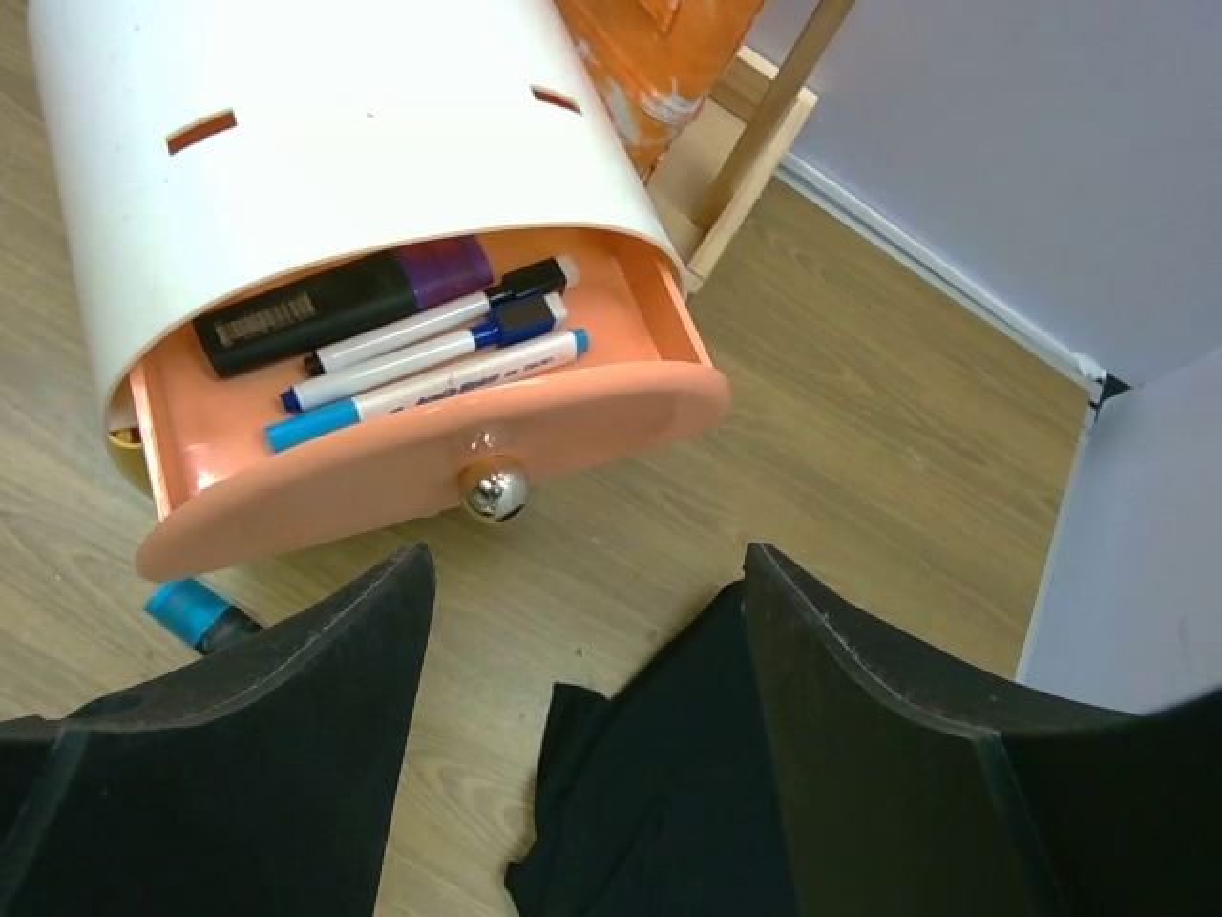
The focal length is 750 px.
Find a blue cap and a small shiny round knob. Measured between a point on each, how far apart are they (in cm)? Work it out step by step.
Blue cap: at (312, 421), depth ≈ 25.1 cm
Small shiny round knob: at (493, 482), depth ≈ 23.6 cm
Offset in the image plane ≈ 6.7 cm
Depth offset = 25.1 - 23.6 = 1.5 cm
Straight-line distance = sqrt(offset in the image plane^2 + depth offset^2) = sqrt(6.7^2 + 1.5^2) = 6.9 cm
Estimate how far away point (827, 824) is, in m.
0.093
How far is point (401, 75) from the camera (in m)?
0.234
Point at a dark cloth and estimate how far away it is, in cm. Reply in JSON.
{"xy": [655, 793], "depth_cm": 40.5}
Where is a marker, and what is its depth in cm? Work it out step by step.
Position in the image: (558, 348)
Edges: (270, 442), (588, 339)
Apparent size = sqrt((588 - 270)^2 + (442 - 339)^2) = 334 px
True size ≈ 12.1 cm
Distance from the camera = focal length * true size / apparent size = 750 * 12.1 / 334 = 27.2 cm
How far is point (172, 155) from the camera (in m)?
0.220
